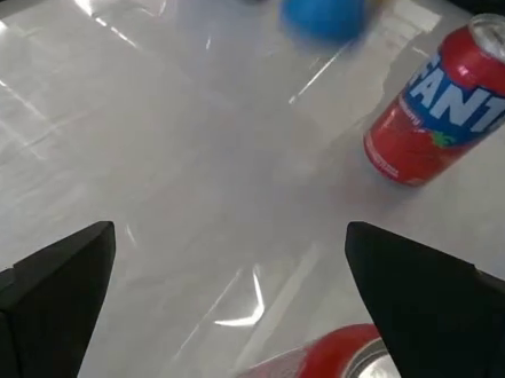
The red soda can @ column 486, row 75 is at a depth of 22 cm.
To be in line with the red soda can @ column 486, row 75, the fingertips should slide 16 cm to the right.
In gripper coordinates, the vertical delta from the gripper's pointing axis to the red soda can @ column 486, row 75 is 4 cm up.
